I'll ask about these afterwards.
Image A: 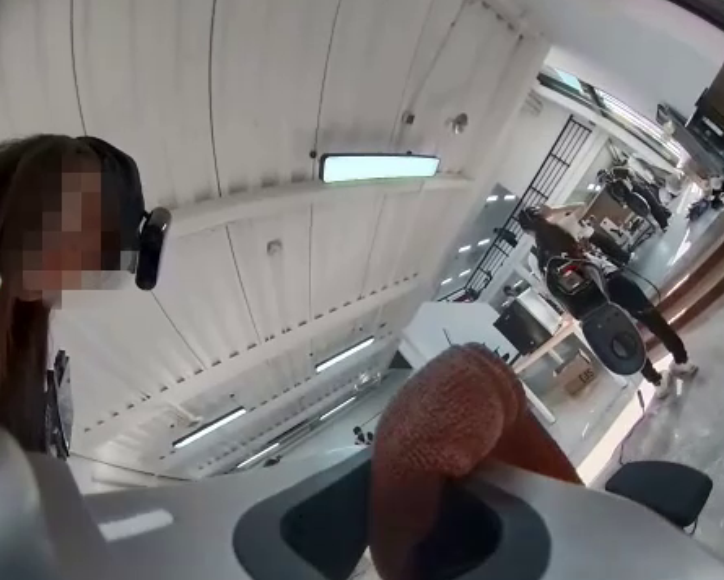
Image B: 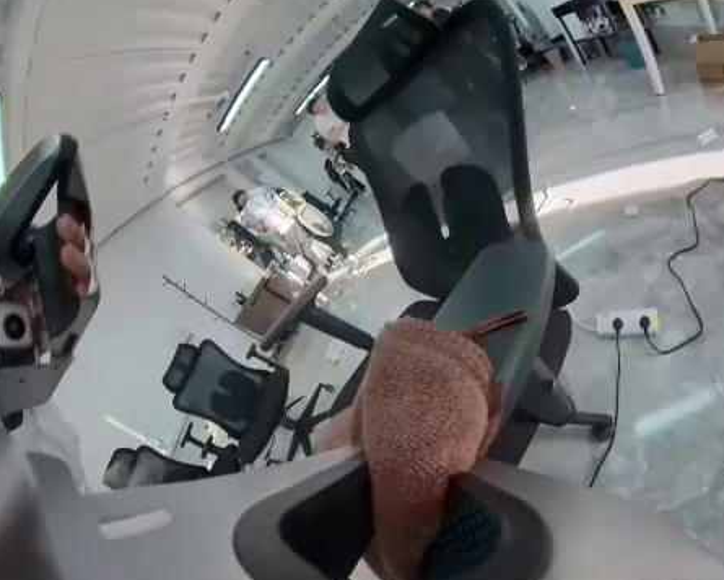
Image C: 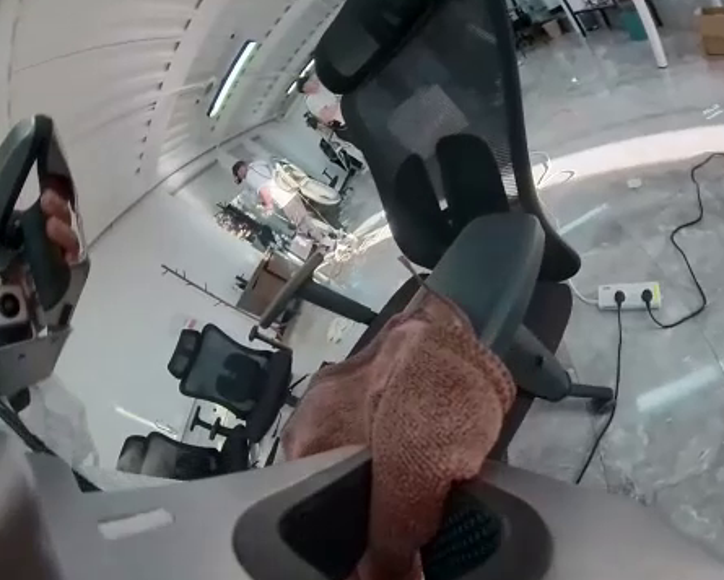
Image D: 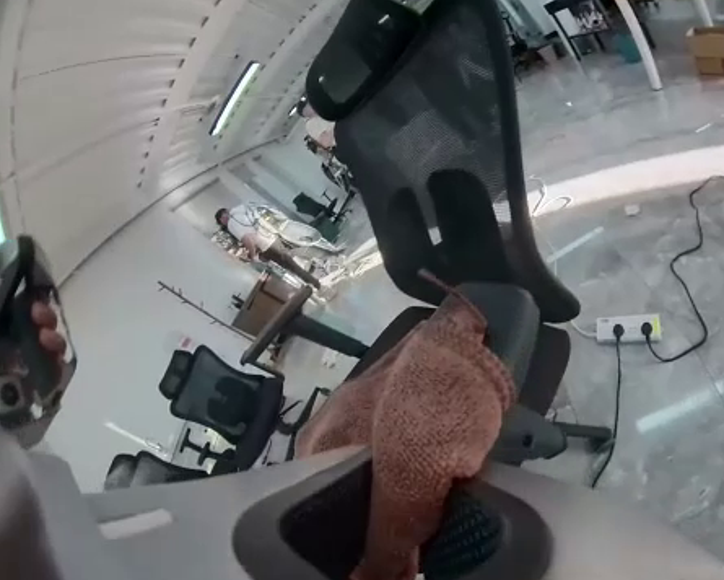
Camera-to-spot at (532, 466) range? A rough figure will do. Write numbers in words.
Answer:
Forty-nine centimetres
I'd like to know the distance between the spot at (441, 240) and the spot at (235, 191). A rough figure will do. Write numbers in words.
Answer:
Five hundred forty-three centimetres
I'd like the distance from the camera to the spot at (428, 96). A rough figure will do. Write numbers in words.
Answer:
Thirty-five centimetres
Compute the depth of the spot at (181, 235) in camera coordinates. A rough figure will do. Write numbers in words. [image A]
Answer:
One hundred fifty-four centimetres
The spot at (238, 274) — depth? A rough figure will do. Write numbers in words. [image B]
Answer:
Three hundred sixty-three centimetres
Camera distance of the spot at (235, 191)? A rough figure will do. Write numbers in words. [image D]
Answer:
Four hundred seventy-six centimetres
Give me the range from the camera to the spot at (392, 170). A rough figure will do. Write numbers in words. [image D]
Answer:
Fifty-one centimetres
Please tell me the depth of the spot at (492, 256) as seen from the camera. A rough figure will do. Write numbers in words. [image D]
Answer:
Thirty-nine centimetres
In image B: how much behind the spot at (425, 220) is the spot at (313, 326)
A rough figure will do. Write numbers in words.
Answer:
Eleven centimetres
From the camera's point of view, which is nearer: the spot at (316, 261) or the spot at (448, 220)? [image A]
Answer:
The spot at (316, 261)
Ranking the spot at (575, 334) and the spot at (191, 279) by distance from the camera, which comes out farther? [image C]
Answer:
The spot at (191, 279)
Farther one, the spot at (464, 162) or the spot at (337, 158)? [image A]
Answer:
The spot at (464, 162)
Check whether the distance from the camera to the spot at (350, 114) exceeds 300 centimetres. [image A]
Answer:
No
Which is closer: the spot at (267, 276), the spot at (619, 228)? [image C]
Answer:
The spot at (619, 228)
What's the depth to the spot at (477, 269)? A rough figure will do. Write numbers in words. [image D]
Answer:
Forty-three centimetres
